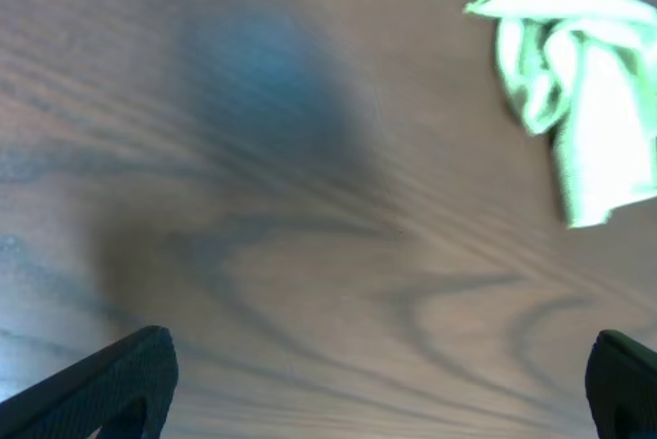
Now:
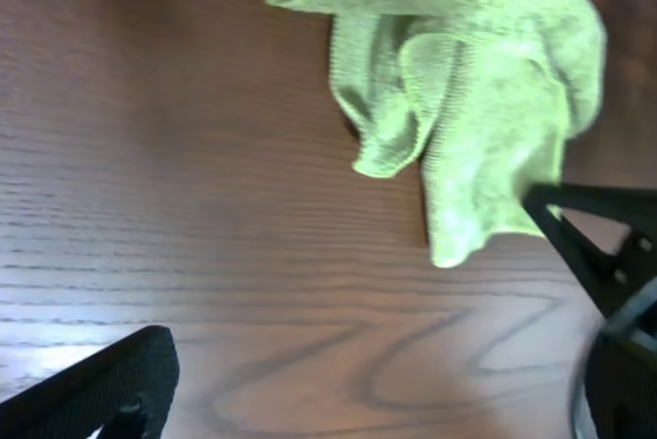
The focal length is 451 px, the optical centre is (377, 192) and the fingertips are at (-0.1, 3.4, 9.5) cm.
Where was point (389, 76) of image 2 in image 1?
[537, 65]
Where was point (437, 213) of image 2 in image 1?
[574, 177]
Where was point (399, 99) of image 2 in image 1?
[546, 74]
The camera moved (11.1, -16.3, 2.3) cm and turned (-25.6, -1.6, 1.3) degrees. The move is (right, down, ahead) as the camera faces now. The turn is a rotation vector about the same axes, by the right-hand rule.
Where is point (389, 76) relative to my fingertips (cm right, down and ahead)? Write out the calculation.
Match in image 1: (537, 65)
Lens distortion: small
With the camera's turn undone = (537, 65) rotated by (25.6, 1.6, -1.3) degrees = (593, -214)
Disparity in y = -214 − 76 = -290 px
Pixels from centre = -214 − 192 = -406 px
Depth = (focal length × move down − pixels from centre × move ahead) / disparity = (451 × (-16.3) − (-406) × 2.3) / (-290) = (-7351.3 − (-933.8)) / (-290) = -6417.5 / (-290) = 22.1 cm
Right of the camera = (x − centre x) × depth / focal length = (389 − 377) × 22.1 / 451 = 0.6 cm
Down from the camera = (y − centre y) × depth / focal length = (76 − 192) × 22.1 / 451 = -5.7 cm
Offset = (right, down, depth) − fingertips = (0.6, -5.7, 22.1) − (-0.1, 3.4, 9.5) = (0.7, -9.1, 12.6) cm
Between the fingers? no
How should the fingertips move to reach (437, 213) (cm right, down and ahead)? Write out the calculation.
Match in image 1: (574, 177)
Lens distortion: small
With the camera's turn undone = (574, 177) rotated by (25.6, 1.6, -1.3) degrees = (613, -50)
Disparity in y = -50 − 213 = -263 px
Pixels from centre = -50 − 192 = -242 px
Depth = (focal length × move down − pixels from centre × move ahead) / disparity = (451 × (-16.3) − (-242) × 2.3) / (-263) = (-7351.3 − (-556.6)) / (-263) = -6794.7 / (-263) = 25.8 cm
Right of the camera = (x − centre x) × depth / focal length = (437 − 377) × 25.8 / 451 = 3.4 cm
Down from the camera = (y − centre y) × depth / focal length = (213 − 192) × 25.8 / 451 = 1.2 cm
Offset = (right, down, depth) − fingertips = (3.4, 1.2, 25.8) − (-0.1, 3.4, 9.5) = (3.5, -2.2, 16.3) cm
Between the fingers? no
